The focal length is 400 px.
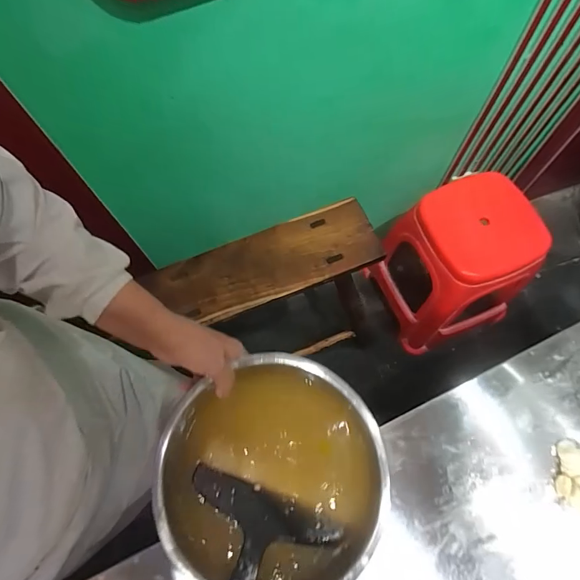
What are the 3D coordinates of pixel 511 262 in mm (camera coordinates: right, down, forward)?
(554, -68, 1005)

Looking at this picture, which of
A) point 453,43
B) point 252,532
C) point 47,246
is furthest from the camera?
point 453,43

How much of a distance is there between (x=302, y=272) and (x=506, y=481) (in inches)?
20.20

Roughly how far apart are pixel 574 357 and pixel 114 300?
642 millimetres

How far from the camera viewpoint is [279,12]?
61.2 cm

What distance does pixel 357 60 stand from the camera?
0.759 meters

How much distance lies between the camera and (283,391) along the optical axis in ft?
1.648

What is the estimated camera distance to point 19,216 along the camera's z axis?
36.8cm

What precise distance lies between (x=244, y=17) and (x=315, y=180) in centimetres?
47.5

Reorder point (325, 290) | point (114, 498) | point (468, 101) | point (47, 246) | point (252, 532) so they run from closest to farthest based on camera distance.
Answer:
1. point (47, 246)
2. point (252, 532)
3. point (114, 498)
4. point (468, 101)
5. point (325, 290)

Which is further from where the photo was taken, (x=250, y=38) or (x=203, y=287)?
(x=203, y=287)

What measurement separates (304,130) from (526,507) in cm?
80.4

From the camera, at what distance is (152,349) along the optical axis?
44.0cm

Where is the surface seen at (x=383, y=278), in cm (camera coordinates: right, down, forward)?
(31.8, -3.9, 136.5)

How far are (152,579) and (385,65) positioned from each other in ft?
3.042

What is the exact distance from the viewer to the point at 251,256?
0.890m

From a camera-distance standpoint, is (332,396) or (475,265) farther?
(475,265)

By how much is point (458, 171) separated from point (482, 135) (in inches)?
5.74

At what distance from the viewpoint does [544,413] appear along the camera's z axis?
57.7 centimetres

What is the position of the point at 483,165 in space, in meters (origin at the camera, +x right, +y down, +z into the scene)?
(0.558, -0.360, 1.164)

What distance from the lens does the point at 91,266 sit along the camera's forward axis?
0.393 m

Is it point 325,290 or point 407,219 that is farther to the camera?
point 325,290

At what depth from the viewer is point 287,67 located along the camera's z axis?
74.4 cm
